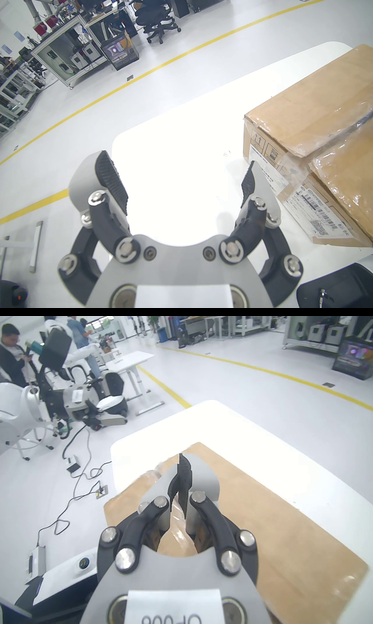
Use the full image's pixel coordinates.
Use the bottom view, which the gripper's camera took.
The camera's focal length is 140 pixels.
Compare the depth of point (169,443) and point (320,567). Which is farther?
Answer:
point (169,443)
What's the depth to point (258,389)?
Answer:
179.8 cm
So how far away from us is the box at (261,504) in this picture?
Answer:
19.7 cm
Now find how far point (177,361) is from the box at (261,504).
Answer:
418.7 cm
What's the distance between point (169,443) and point (87,418)?
Answer:
35.5 cm
What's the z-distance of point (155,339) from the camera?
Answer:
543.2 cm
